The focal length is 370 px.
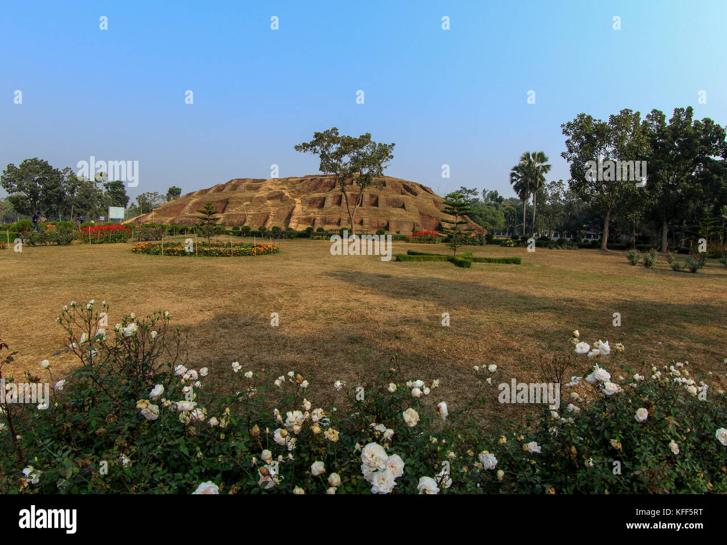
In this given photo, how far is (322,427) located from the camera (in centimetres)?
188

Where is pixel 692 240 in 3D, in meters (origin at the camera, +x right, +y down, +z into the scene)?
(22.55, -2.18, 25.83)

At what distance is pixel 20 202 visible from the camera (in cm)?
4890

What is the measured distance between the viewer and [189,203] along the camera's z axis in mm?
67213

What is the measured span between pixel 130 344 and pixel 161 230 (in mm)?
21711

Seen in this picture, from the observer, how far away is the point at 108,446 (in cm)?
205

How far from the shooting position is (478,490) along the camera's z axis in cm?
172

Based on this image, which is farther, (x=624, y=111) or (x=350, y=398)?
(x=624, y=111)

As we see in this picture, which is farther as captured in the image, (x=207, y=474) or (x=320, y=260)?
(x=320, y=260)

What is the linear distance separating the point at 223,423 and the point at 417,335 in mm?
4069

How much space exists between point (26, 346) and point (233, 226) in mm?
53899

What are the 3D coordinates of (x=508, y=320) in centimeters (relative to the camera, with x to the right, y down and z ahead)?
(248, 82, 643)

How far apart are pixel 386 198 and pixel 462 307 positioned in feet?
190

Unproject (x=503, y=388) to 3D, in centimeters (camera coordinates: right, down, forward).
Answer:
(141, 116, 377)

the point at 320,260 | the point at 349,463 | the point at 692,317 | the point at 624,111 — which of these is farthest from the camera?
the point at 624,111

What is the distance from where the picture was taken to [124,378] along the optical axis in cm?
241

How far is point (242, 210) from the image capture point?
6217 centimetres

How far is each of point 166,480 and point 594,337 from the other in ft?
18.6

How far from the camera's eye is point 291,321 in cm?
618

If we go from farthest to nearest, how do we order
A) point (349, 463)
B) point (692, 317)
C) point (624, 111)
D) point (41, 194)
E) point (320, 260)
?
1. point (41, 194)
2. point (624, 111)
3. point (320, 260)
4. point (692, 317)
5. point (349, 463)

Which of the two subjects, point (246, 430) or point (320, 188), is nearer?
point (246, 430)

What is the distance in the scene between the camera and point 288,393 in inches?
139
